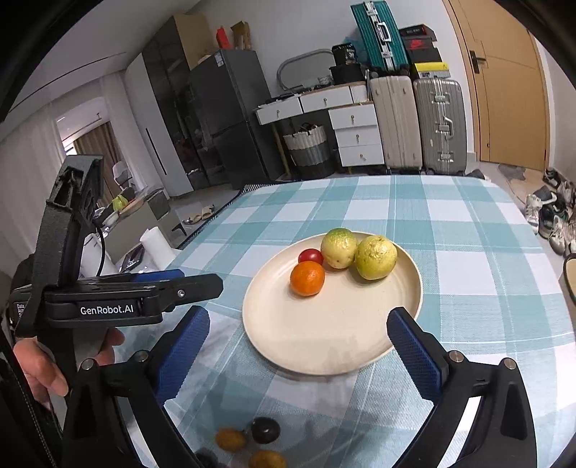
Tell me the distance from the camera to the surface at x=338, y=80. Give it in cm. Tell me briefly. 124.4 cm.
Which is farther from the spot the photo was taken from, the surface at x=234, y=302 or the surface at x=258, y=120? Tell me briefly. Probably the surface at x=258, y=120.
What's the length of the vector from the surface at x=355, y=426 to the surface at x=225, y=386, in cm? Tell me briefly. Best guess: 13.4 cm.
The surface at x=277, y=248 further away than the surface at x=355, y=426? yep
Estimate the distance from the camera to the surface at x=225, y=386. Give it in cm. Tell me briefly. Its depth is about 18.9 cm.
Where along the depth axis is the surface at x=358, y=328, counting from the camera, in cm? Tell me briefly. Its depth is about 20.5 cm.
